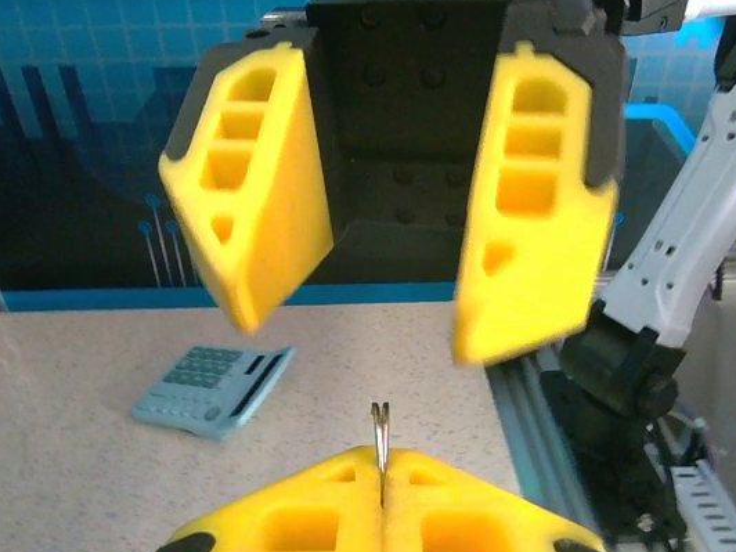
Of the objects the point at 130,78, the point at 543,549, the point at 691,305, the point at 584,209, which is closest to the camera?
the point at 543,549

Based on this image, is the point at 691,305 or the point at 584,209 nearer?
the point at 584,209

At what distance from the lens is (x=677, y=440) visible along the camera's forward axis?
51.0 cm

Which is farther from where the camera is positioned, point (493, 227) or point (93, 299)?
point (93, 299)

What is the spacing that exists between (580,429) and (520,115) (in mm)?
434

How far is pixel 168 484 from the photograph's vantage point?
48.3 centimetres

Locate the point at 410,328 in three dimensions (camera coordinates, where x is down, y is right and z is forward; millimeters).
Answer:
(66, 53, 675)

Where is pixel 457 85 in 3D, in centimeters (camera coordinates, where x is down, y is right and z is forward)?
(-5.0, 2.3, 14.0)

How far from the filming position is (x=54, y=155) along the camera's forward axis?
0.680 meters

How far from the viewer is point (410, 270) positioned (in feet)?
2.536

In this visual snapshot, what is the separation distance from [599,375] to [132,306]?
609 mm

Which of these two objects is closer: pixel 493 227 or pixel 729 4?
pixel 493 227

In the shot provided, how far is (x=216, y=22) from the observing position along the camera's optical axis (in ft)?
1.980

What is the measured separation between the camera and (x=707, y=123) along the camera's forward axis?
38.8 centimetres

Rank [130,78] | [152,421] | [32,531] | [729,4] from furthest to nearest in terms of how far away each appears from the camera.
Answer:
[130,78], [152,421], [32,531], [729,4]

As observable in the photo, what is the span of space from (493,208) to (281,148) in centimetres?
4.7

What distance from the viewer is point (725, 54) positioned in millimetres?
374

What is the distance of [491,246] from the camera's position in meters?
0.094

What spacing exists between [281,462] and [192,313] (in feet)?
0.935

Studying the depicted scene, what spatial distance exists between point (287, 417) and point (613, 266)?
51.8cm

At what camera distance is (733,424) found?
0.533m

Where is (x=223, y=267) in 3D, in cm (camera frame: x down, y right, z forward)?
(-0.2, -2.7, 10.0)

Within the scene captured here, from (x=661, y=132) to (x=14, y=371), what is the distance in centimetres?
84.0
